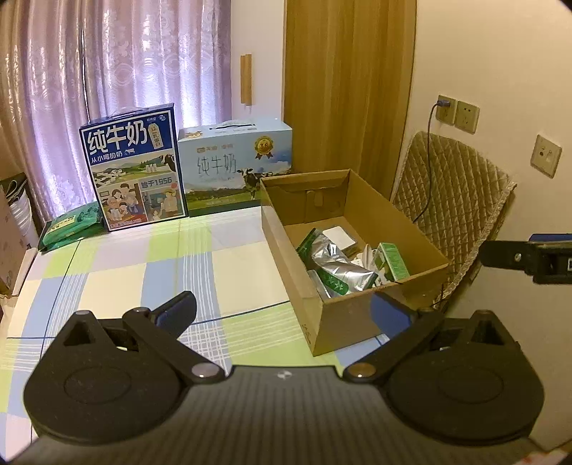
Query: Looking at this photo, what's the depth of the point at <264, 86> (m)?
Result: 0.804 m
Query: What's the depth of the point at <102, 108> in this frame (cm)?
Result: 108.8 cm
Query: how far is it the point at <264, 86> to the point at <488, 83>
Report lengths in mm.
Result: 717 mm
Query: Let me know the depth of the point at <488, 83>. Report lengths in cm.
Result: 50.8 cm
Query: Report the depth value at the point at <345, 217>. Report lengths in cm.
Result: 63.9 cm
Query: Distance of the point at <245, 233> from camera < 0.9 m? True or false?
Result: true
